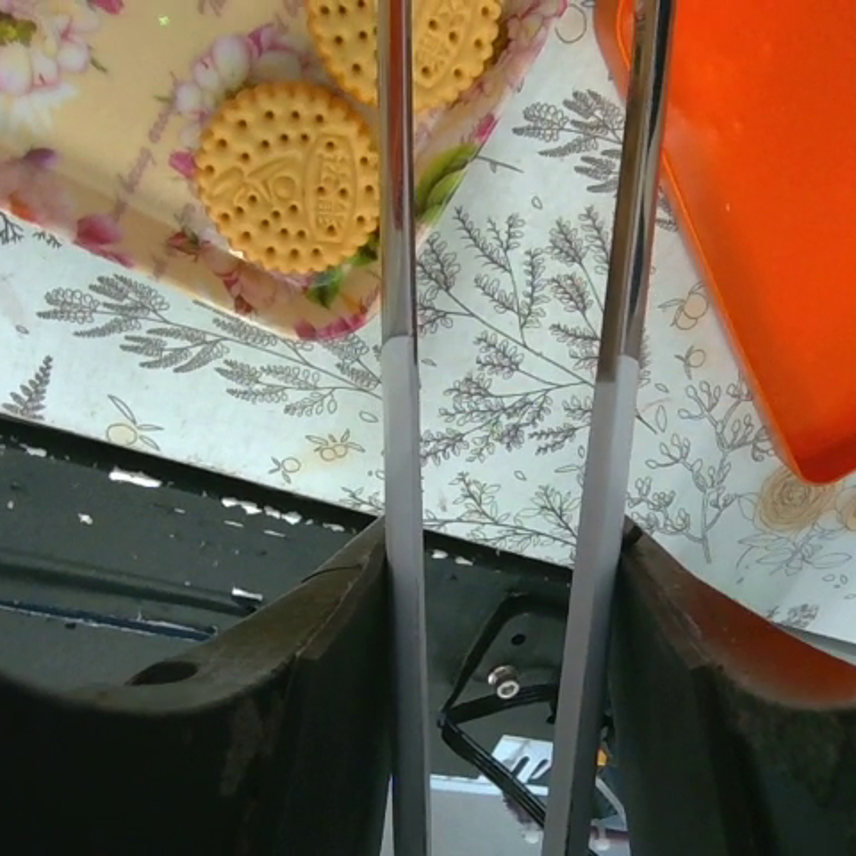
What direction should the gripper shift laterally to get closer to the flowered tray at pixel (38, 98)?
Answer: Left.
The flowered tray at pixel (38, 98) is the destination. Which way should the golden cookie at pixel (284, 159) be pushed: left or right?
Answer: Left.
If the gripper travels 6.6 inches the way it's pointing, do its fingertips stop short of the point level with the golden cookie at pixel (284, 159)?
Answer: No.
